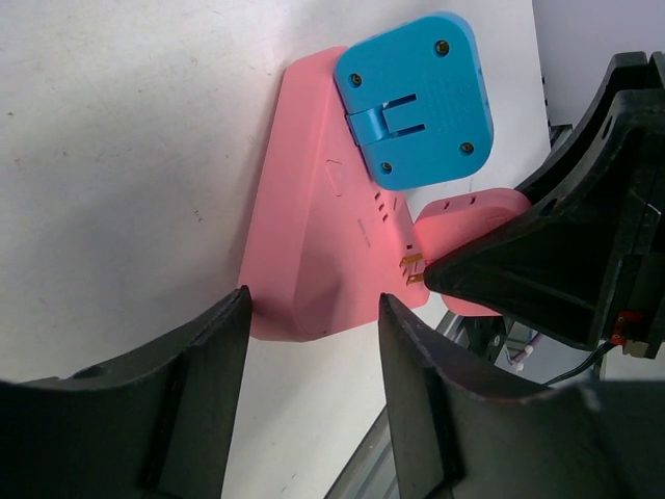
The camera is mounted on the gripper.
<question>Depth of the small bright-blue rounded-square plastic plug at (416, 99) from the viewer? Round it.</question>
<answer>Roughly 16 cm.</answer>
<question>need distance the white table at (125, 156) to the small bright-blue rounded-square plastic plug at (416, 99)
Round it.</question>
<answer>I get 11 cm.</answer>
<question>How far from the camera would you say the pink triangular plastic socket block at (301, 208) is? Round it.</question>
<answer>16 cm.</answer>
<question>Estimate the extra distance from the camera to the spot at (539, 148) compared with the spot at (383, 314). Round it.</question>
<answer>Something like 35 cm.</answer>
<question>Where along the depth axis is the spot at (463, 220), counting from the camera? Round it.</question>
<answer>Around 18 cm.</answer>
<question>Tell me the distance from the camera to the white table at (125, 156). Round it.</question>
<answer>Around 15 cm.</answer>
